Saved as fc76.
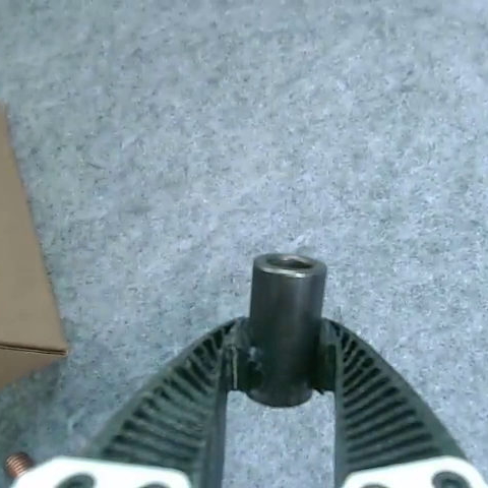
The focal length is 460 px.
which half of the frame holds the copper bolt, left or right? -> Left
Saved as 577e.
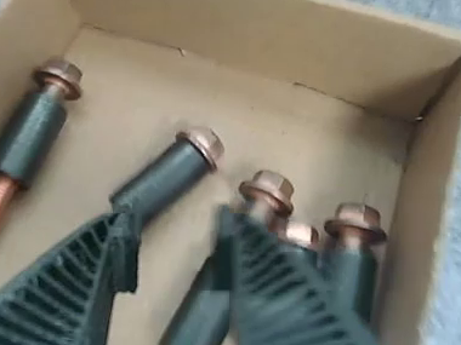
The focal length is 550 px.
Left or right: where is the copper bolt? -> Left
